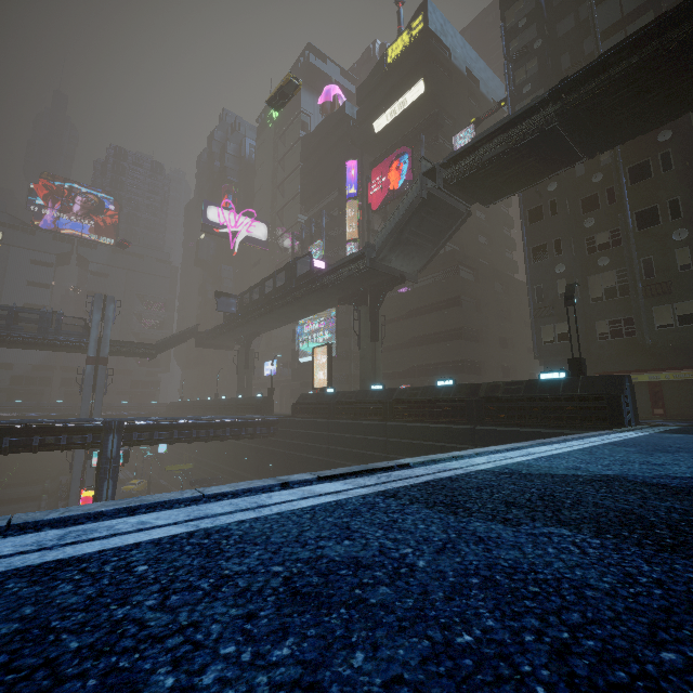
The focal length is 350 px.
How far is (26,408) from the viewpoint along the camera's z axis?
68562mm

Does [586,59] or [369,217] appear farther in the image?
[369,217]

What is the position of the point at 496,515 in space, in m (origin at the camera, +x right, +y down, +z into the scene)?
(1.08, 1.22, 2.49)

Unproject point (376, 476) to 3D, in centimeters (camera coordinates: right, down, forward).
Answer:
(33, 147, 389)

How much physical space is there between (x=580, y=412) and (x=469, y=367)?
17844mm

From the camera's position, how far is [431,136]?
1453 inches

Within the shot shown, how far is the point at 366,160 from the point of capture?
49469mm

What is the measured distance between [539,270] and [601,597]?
27366 mm

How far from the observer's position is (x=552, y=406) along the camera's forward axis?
14.8 meters

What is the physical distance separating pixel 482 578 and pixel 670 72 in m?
21.4

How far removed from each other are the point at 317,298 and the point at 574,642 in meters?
32.8

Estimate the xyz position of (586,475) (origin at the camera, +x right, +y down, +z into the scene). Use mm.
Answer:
(2700, 1457, 3900)

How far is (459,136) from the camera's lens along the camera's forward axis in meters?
38.2

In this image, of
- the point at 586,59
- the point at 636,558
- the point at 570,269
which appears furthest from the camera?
the point at 586,59

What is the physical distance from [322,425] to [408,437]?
8.60 metres

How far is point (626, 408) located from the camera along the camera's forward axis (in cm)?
1305

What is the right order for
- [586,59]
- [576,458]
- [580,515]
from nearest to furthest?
1. [580,515]
2. [576,458]
3. [586,59]

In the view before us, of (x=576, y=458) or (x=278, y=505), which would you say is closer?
(x=278, y=505)

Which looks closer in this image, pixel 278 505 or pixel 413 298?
pixel 278 505

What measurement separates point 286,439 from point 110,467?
42.4 feet

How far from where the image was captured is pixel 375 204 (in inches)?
1515

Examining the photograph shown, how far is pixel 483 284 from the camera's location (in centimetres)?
3422

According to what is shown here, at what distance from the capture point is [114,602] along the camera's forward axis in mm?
1398
